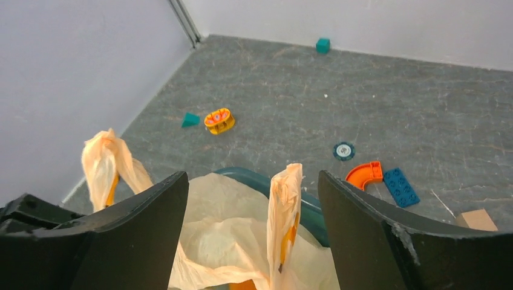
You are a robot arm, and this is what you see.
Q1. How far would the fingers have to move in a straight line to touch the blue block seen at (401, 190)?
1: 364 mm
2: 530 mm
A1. 1

